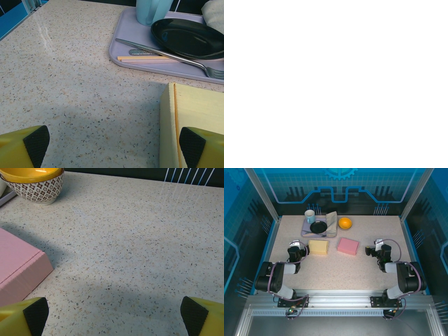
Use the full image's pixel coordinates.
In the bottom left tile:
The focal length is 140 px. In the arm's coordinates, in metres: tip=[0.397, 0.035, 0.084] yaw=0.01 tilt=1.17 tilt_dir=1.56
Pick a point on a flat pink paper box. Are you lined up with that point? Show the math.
Flat pink paper box: pixel (17, 269)
Spot straight below the gripper: (112, 329)
Offset right in the image ~ -0.106 m
Offset up in the image ~ 0.050 m
Image right, in the arm's axes = (cos(yaw), sin(yaw)) = (cos(0.01), sin(0.01)) = (1.000, 0.010)
Image up, in the arm's axes = (-sin(yaw), cos(yaw)) = (-0.010, 1.000)
Move = offset right * image right + offset up * image up = -0.106 * (1.000, 0.010) + 0.050 * (-0.010, 1.000) = (-0.106, 0.049) m
Goal = tip + move = (0.397, 0.035) + (-0.106, 0.049) = (0.291, 0.084) m
Length of the move = sqrt((-0.106)**2 + 0.049**2) = 0.117 m
Lined up (within 0.02 m)? 0.117 >= 0.02, so no
